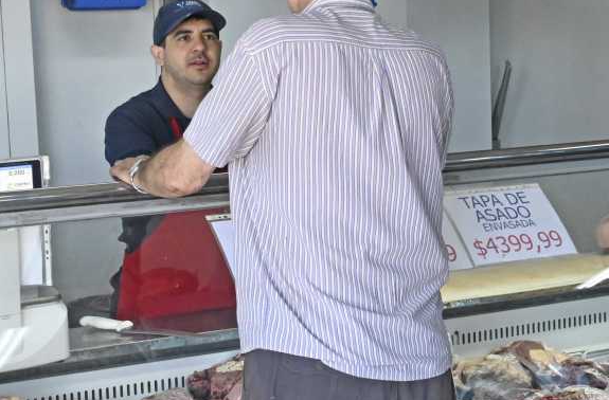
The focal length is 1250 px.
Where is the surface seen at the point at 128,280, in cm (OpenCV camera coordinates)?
(-41, 19, 292)

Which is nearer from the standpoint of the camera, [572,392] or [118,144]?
[572,392]

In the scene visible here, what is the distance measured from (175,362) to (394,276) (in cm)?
83

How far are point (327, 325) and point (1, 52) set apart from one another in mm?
3318

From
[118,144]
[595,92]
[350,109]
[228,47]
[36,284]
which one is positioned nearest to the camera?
[350,109]

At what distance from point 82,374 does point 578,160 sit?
1.34m

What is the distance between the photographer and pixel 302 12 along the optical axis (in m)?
2.38

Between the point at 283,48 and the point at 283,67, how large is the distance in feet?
0.11

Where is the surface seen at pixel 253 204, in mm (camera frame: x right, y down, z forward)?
(-97, 9, 2400)

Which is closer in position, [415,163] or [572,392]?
[415,163]

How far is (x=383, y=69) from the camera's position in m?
2.35

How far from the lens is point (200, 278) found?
302 centimetres

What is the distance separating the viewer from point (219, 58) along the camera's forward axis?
4056 mm

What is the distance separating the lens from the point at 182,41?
3.98m

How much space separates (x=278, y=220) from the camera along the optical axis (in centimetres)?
237

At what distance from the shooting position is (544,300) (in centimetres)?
346

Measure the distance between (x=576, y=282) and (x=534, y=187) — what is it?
374 mm

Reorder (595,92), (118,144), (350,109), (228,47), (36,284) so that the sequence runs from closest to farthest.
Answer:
(350,109) < (36,284) < (118,144) < (228,47) < (595,92)

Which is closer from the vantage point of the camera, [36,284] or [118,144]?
[36,284]

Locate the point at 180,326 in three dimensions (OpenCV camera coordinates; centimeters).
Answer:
(-30, 30, 304)

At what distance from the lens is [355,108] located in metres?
2.31

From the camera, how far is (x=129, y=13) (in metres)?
6.01

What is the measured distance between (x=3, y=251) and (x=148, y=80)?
11.3 ft
